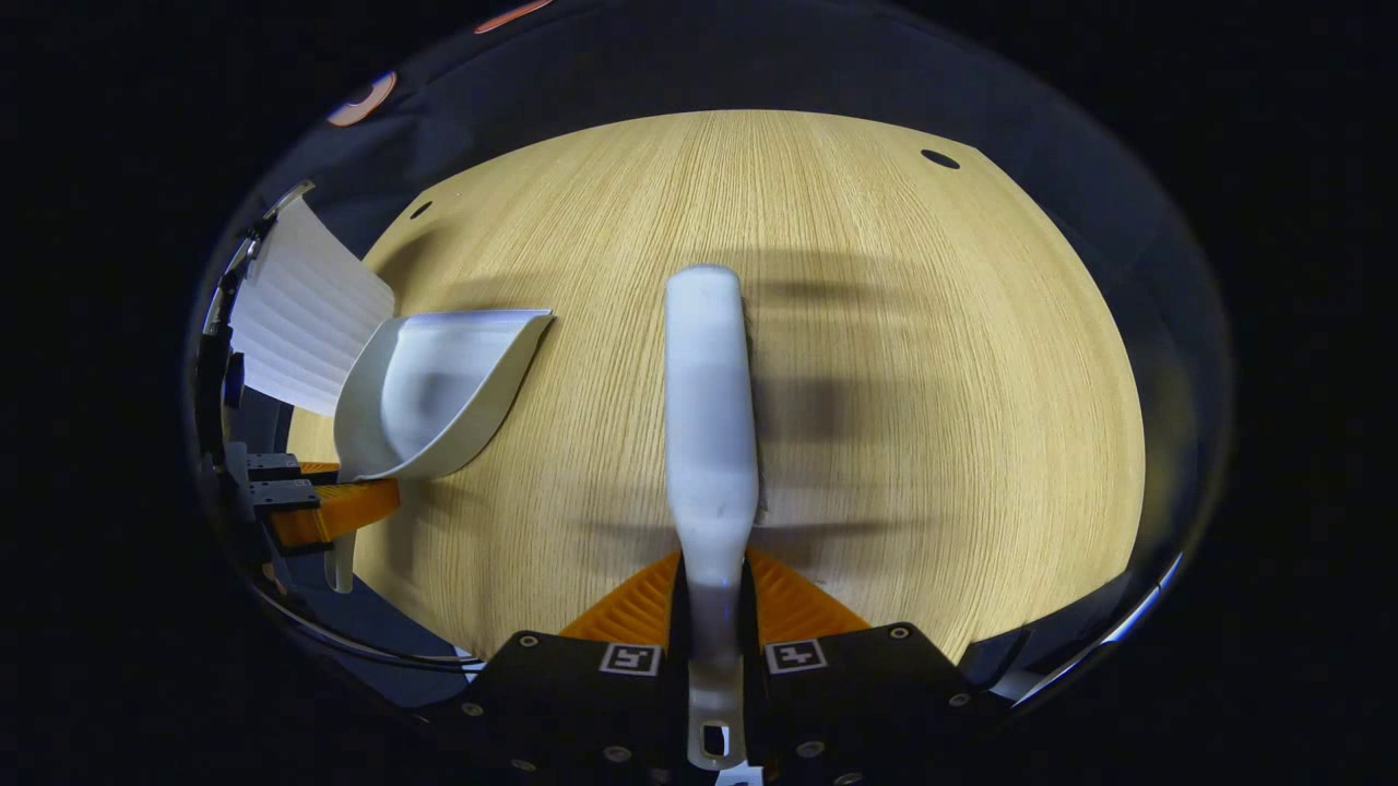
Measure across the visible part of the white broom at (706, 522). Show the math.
Real size ≈ 2.6 cm
Edge pixels: (675, 524), (755, 520)
Apparent size = √((755 - 675)² + (524 - 520)²) = 80 px
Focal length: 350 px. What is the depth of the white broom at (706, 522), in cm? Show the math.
Depth = focal length · real size / apparent size = 350 · 2.6 / 80 = 11.4 cm
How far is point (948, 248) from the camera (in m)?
0.180
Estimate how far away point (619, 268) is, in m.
0.211
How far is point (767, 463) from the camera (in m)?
0.157
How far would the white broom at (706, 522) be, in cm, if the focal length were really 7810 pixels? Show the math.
Depth = focal length · real size / apparent size = 7810 · 2.6 / 80 = 253.8 cm
